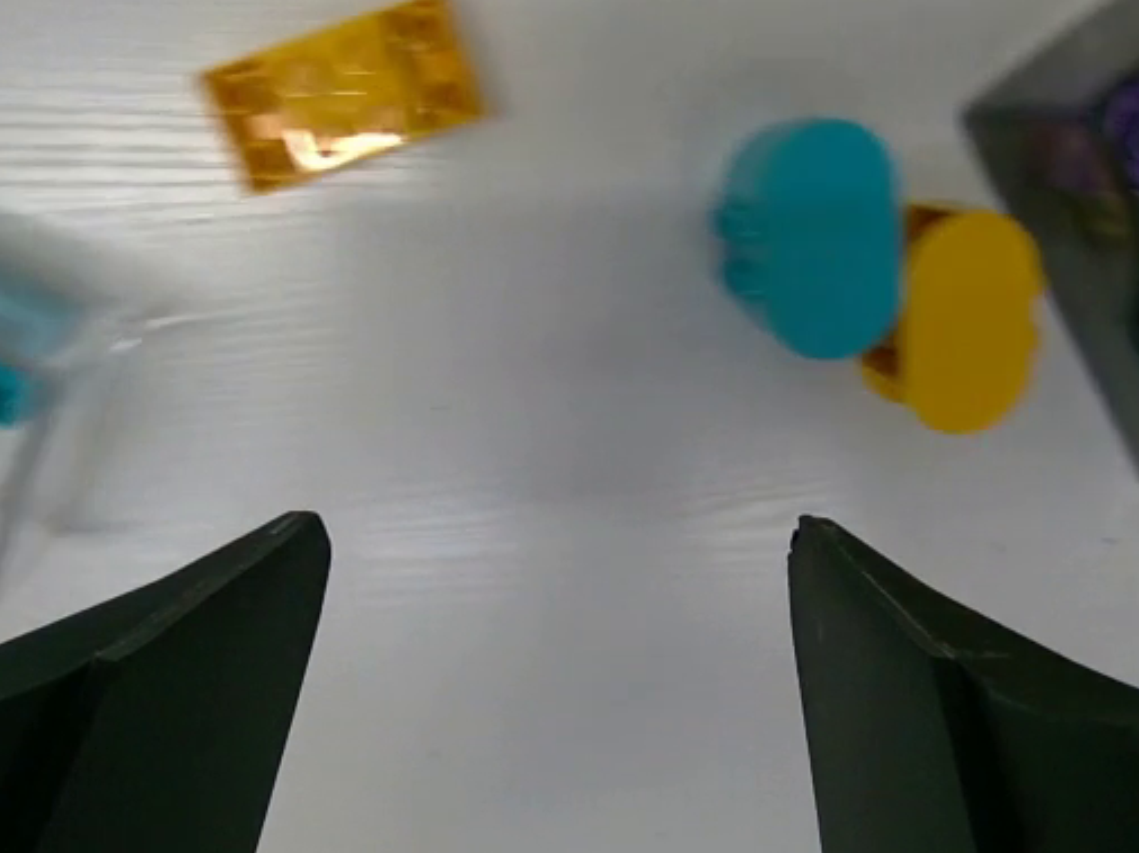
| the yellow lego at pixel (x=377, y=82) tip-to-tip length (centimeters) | 6.1 |
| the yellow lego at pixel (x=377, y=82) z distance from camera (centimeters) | 21.5 |
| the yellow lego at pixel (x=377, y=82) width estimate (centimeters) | 3.0 |
